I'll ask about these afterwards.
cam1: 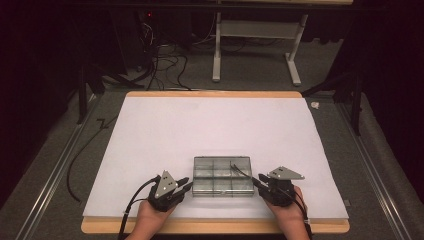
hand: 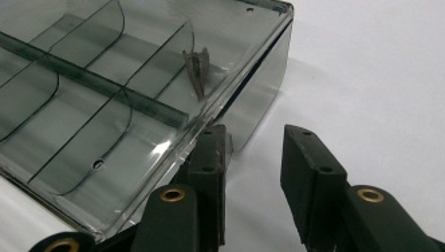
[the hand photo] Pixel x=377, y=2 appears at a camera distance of 0.208 metres.
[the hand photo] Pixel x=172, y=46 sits 0.165 metres from the camera.
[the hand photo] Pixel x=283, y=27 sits 0.129 metres from the camera.
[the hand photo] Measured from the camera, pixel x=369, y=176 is 0.133 metres away.
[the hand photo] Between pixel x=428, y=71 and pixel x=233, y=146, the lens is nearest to pixel x=233, y=146.
